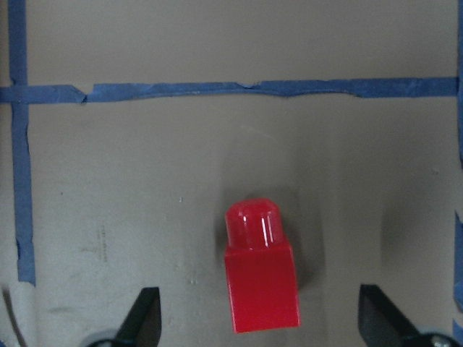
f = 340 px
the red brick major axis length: 2.4 in
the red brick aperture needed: 1.2 in
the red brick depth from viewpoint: 6.0 in
